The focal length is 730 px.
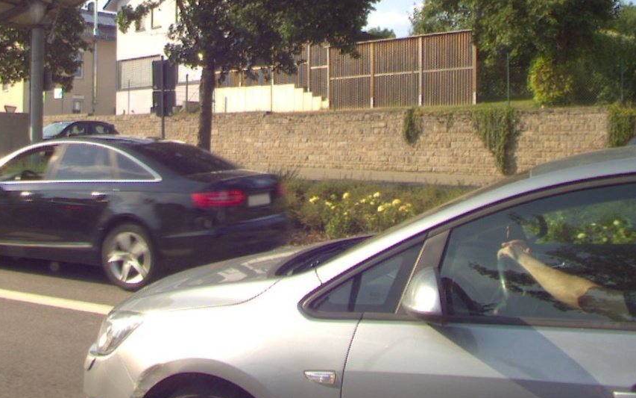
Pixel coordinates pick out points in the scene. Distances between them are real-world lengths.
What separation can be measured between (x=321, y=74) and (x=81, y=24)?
13612 mm

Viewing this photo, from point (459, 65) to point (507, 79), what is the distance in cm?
284

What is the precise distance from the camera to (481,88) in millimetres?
29486

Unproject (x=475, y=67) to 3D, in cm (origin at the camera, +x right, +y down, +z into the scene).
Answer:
(527, -436, 2588)

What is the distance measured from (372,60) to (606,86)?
28.9 ft

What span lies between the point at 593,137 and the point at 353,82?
10.1 meters

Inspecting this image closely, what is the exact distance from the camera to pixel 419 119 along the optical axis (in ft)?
81.3

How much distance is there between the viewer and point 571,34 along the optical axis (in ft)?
75.2

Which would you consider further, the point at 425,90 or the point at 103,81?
the point at 103,81

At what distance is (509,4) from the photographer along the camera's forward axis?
832 inches

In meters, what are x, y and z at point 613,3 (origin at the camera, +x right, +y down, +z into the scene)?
(8.81, -5.74, 23.45)

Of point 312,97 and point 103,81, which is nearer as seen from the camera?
point 312,97

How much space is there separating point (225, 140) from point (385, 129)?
7869mm

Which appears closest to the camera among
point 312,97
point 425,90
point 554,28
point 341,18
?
point 341,18

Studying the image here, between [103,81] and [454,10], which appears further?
[103,81]

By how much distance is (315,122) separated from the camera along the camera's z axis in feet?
90.5

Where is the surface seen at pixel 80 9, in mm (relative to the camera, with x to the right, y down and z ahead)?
(-6360, -4885, 18717)

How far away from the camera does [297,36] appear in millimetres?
10126

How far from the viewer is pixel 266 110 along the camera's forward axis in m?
32.6

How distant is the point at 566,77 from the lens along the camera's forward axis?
76.7ft

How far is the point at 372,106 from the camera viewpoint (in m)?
28.6

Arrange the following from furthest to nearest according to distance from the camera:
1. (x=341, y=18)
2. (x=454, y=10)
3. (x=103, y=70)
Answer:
(x=103, y=70) > (x=454, y=10) > (x=341, y=18)

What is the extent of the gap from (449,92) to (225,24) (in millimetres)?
16854
